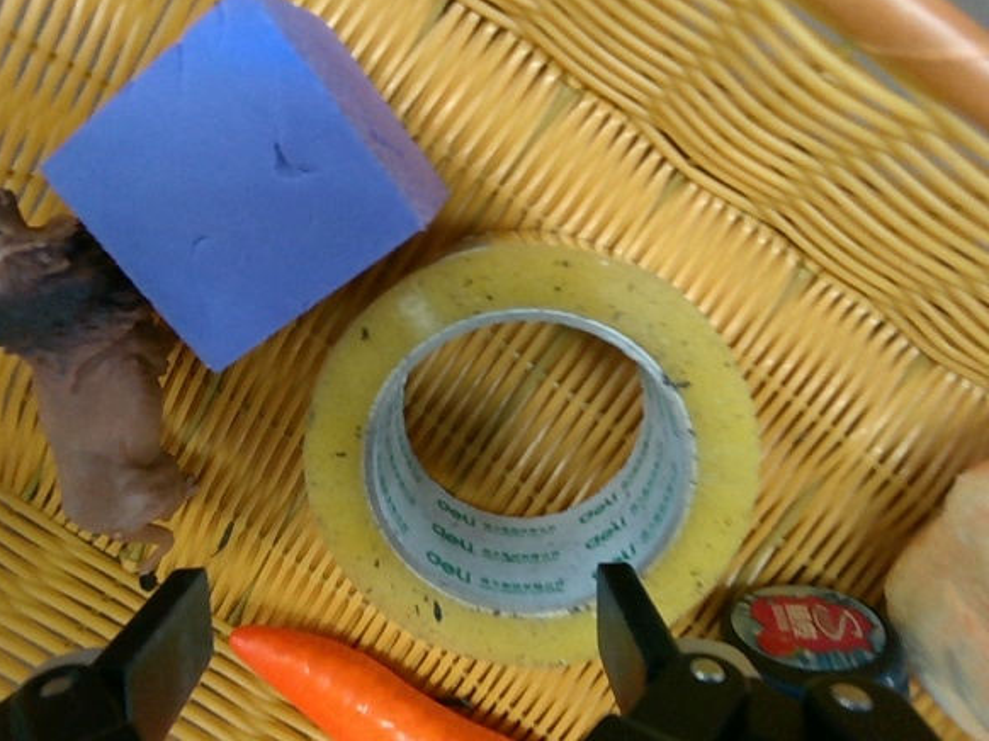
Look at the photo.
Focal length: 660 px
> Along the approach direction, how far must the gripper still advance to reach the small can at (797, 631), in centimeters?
2.3cm
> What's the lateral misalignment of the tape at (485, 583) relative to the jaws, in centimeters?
right: 2.1cm
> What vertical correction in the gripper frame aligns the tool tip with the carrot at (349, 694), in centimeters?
down: 6.2cm
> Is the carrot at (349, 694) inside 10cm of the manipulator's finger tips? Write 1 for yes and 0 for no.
1
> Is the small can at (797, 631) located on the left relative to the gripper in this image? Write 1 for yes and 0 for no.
0
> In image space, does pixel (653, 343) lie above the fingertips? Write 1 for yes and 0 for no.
1
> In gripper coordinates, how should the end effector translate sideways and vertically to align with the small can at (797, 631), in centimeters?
right: 11.3cm and down: 3.0cm
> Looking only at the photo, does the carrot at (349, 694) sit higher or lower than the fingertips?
lower
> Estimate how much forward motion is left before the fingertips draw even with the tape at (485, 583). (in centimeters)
1.6cm
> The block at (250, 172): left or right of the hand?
left
